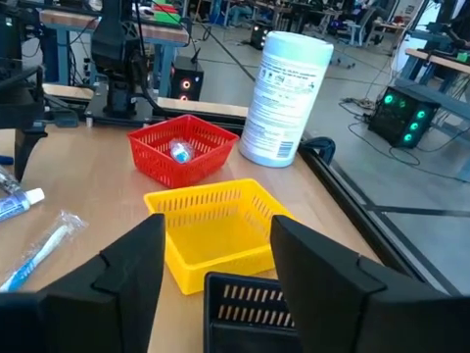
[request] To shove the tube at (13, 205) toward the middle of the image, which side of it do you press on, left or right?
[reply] left
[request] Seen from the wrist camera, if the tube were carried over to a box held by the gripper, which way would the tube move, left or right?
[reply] right
